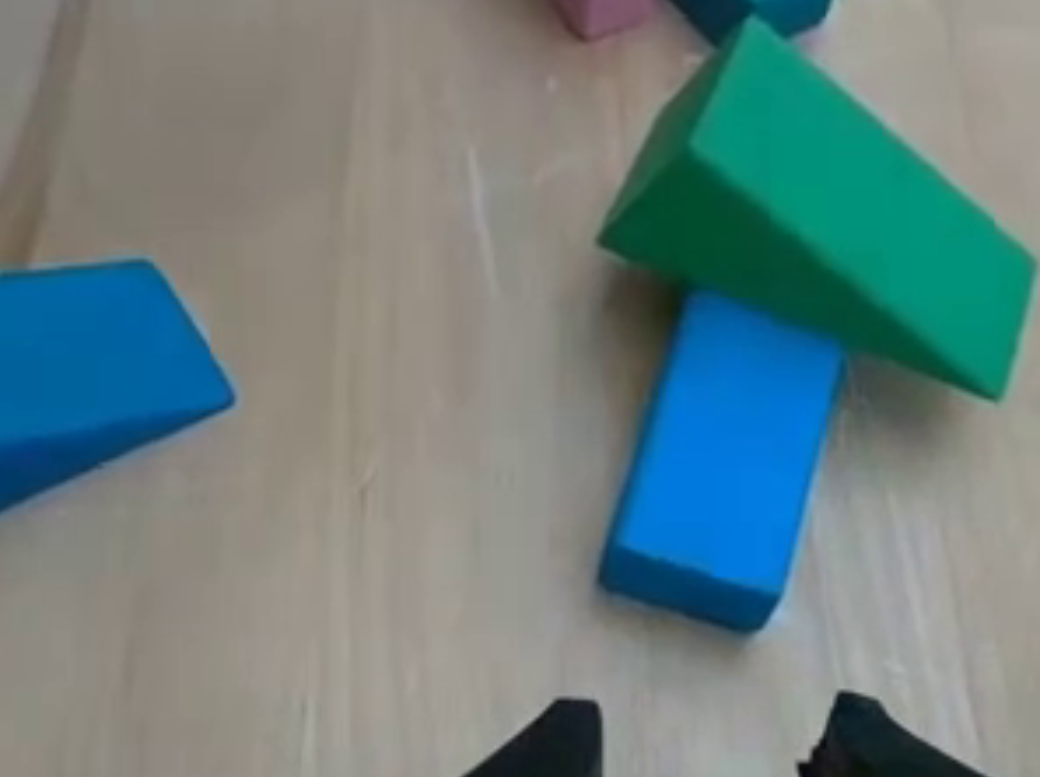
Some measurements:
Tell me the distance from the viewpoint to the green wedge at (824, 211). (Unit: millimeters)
157 millimeters
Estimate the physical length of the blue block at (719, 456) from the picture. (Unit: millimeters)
46 millimeters
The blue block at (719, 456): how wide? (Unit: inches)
1.0 inches
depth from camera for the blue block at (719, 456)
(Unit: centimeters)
15.8 centimeters
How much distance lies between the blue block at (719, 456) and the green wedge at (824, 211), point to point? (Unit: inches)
1.5 inches
